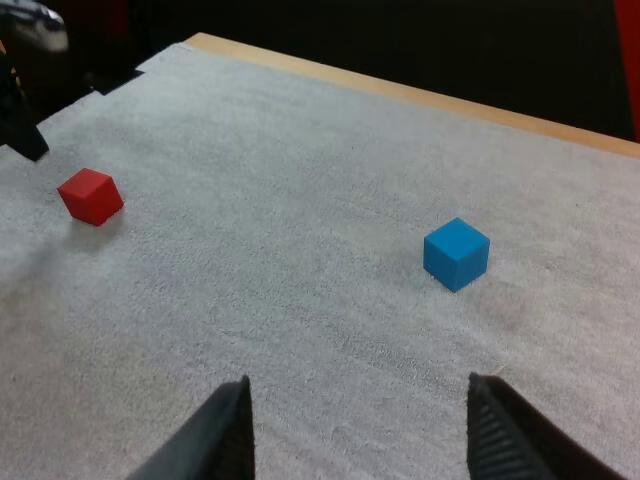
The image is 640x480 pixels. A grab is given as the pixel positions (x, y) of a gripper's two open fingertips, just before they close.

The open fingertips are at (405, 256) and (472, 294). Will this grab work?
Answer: Yes

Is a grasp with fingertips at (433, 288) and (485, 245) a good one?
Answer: Yes

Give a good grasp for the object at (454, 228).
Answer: [[414, 248], [494, 281]]

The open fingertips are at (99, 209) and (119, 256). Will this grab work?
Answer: No

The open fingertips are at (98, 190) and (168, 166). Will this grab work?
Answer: No

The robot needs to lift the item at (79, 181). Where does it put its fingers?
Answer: [[56, 218], [129, 189]]

